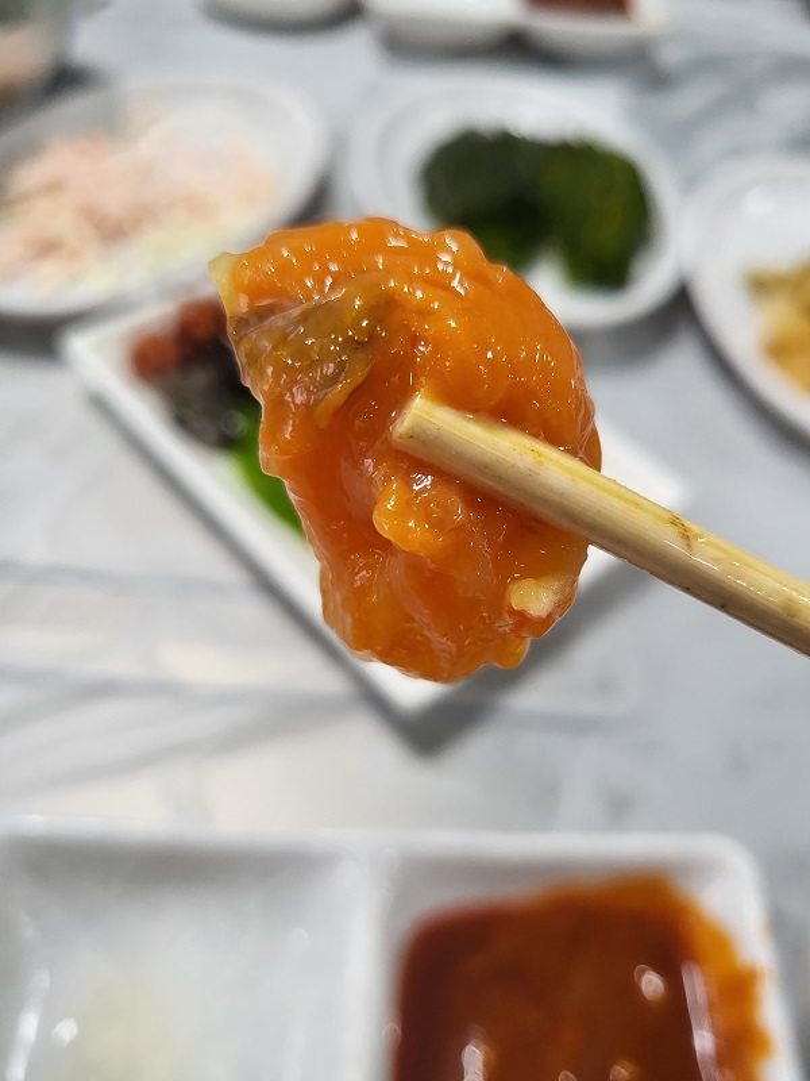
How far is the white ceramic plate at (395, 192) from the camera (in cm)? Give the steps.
Endpoints: (363, 101), (682, 279)
True size ≈ 15.2 cm
Size in the image = sqrt((682 - 363)^2 + (279 - 101)^2) = 365 px
Focal length ≈ 810 px
Depth = focal length * true size / size in the image = 810 * 15.2 / 365 = 33.7 cm
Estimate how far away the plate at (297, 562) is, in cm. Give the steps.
Endpoints: (91, 324), (448, 698)
True size ≈ 16.4 cm
Size in the image = sqrt((448 - 91)^2 + (698 - 324)^2) = 517 px
Depth = focal length * true size / size in the image = 810 * 16.4 / 517 = 25.7 cm
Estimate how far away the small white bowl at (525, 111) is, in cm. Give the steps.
Endpoints: (355, 111), (679, 288)
True size ≈ 15.4 cm
Size in the image = sqrt((679 - 355)^2 + (288 - 111)^2) = 369 px
Depth = focal length * true size / size in the image = 810 * 15.4 / 369 = 33.8 cm
